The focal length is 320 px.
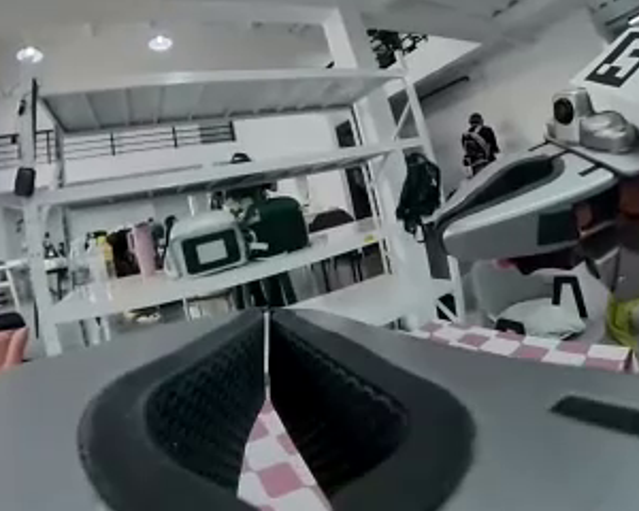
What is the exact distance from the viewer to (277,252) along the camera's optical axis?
4.708 ft

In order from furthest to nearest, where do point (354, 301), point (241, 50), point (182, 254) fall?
point (241, 50), point (354, 301), point (182, 254)

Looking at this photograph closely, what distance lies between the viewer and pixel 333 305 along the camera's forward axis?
77.74 inches

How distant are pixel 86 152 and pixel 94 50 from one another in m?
2.18

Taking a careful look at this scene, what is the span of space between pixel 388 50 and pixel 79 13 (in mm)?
5216

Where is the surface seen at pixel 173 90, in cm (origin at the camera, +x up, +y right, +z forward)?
(69.9, -63.6, 116.8)

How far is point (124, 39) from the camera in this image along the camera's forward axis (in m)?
4.38

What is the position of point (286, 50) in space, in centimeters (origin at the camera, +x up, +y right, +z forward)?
(376.7, -52.8, 507.0)

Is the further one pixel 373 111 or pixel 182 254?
pixel 373 111

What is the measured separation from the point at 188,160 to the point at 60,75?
316.4cm

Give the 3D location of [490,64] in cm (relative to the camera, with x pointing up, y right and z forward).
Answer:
(278.0, 284.7, 424.8)

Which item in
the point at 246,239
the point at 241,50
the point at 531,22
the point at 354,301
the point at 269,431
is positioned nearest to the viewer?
the point at 269,431

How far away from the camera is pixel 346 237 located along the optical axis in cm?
165.5

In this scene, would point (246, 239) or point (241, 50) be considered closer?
point (246, 239)

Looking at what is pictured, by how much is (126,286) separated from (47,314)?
38.6 centimetres

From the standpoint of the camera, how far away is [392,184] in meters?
2.23

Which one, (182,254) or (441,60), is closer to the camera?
(182,254)

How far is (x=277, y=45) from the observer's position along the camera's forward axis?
16.406 ft

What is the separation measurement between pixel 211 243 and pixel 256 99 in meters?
0.87

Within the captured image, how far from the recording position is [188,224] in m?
1.25

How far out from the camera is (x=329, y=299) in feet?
6.85

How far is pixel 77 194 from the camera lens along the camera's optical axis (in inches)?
36.95

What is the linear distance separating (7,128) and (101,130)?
6666 mm
